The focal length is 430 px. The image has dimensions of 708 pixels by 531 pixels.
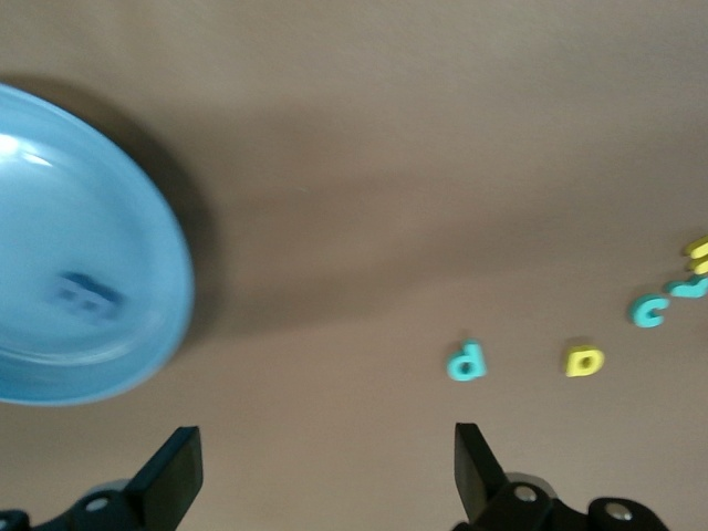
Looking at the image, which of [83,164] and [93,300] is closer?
[83,164]

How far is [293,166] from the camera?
252mm

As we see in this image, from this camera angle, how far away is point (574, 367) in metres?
0.327

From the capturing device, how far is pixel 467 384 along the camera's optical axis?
33.4 cm

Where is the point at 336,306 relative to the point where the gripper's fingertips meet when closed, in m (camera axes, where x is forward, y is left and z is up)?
(0.130, 0.004, 0.037)

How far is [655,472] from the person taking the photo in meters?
0.400

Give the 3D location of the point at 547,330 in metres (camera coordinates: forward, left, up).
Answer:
(0.318, -0.141, -0.045)

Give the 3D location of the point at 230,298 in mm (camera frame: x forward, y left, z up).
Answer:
(284, 84, -18)

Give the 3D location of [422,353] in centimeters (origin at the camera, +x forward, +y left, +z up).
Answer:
(31.8, -4.8, -6.2)

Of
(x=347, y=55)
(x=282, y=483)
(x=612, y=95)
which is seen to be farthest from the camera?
(x=282, y=483)

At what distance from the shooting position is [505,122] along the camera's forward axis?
0.823 feet

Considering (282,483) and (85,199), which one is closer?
(85,199)

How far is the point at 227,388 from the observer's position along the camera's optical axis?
0.316 metres

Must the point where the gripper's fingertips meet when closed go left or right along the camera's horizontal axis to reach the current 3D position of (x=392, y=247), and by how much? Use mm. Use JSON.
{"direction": "right", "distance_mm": 33}

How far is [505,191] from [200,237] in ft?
0.630

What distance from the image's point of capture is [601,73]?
0.799 feet

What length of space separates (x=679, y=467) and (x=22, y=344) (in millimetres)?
554

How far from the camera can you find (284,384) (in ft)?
1.046

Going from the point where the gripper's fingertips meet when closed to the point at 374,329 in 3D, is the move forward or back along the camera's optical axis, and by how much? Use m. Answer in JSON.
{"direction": "forward", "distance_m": 0.140}

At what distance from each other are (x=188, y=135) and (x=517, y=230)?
210 millimetres

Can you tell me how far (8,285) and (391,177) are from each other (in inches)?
9.66

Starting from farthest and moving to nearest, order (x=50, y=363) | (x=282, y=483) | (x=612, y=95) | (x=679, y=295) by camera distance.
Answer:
(x=282, y=483) > (x=679, y=295) > (x=50, y=363) > (x=612, y=95)

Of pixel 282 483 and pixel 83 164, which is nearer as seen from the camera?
pixel 83 164

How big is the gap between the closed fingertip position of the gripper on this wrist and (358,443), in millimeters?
204

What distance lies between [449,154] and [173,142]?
160 millimetres

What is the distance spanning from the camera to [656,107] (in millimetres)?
255

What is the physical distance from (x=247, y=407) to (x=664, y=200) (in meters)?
0.327
